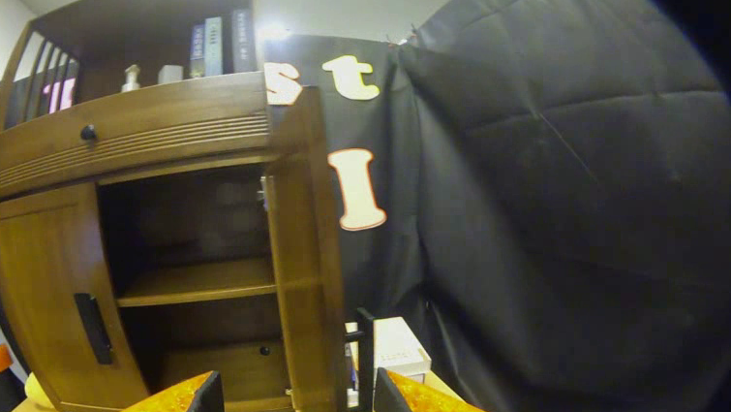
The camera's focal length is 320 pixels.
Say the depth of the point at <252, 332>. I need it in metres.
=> 0.722
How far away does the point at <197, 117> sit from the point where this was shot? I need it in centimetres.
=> 37.0
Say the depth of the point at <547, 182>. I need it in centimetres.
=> 64.0
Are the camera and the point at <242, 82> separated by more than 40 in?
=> No.
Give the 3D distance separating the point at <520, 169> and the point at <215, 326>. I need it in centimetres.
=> 90.9
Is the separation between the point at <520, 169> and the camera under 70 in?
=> Yes.
